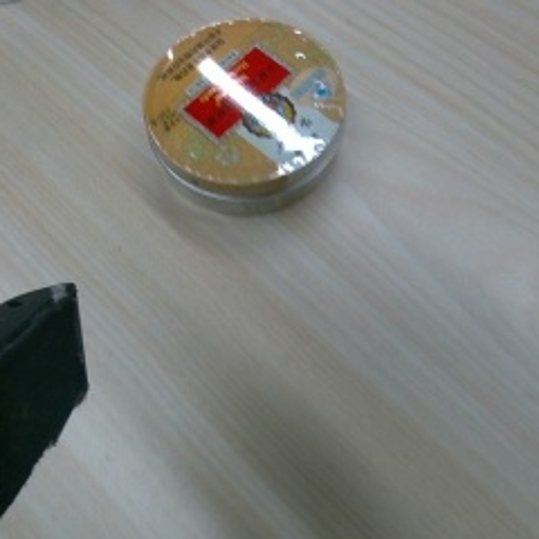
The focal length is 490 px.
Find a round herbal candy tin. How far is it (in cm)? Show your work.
Pixel: (245, 95)
Opposite edges: (144, 116), (344, 116)
Span in pixels = 344 - 144 = 200 px
Physical span ≈ 7.0 cm
Distance = focal length × physical span / span in pixels = 490 × 7.0 / 200 = 17.1 cm
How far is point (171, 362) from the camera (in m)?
0.162
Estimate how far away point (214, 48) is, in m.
0.179
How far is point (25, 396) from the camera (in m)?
0.072
